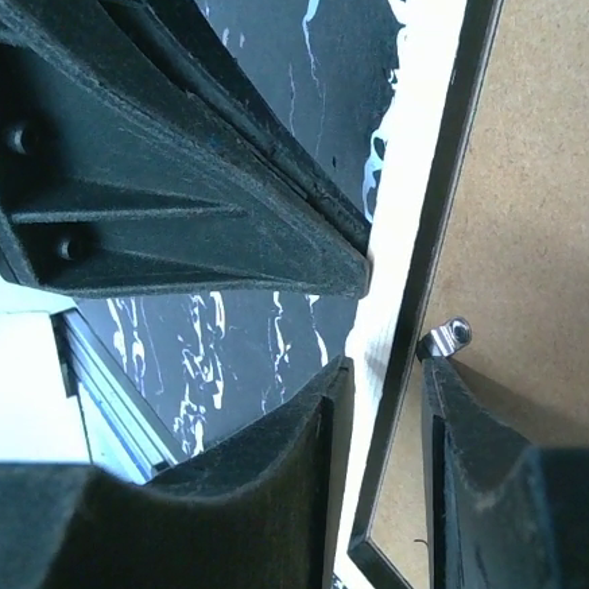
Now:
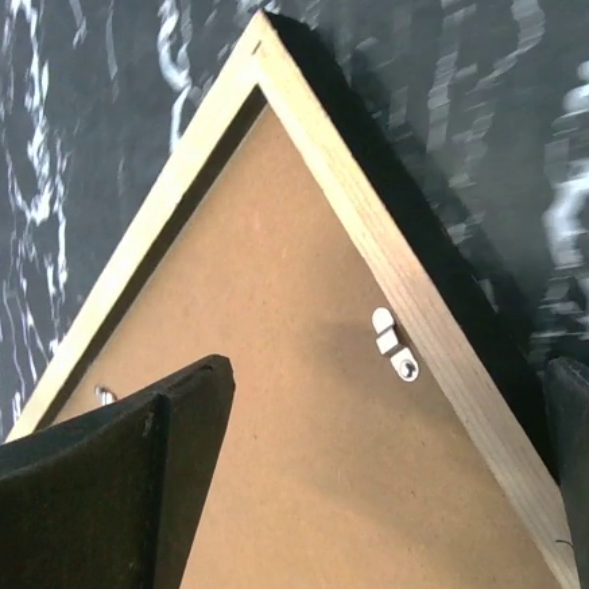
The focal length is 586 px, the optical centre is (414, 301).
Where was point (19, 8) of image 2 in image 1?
out of view
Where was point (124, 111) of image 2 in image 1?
out of view
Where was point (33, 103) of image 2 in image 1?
out of view
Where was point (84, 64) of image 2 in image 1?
out of view
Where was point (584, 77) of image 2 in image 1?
out of view
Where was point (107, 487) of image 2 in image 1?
on the gripper
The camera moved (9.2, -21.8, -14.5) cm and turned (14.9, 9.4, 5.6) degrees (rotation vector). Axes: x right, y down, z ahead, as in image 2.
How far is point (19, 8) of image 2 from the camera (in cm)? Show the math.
Same point in image 1: out of view, so can't triangulate
Depth ≈ 30.2 cm
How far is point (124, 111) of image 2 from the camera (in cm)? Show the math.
Same point in image 1: out of view, so can't triangulate
Depth ≈ 25.7 cm
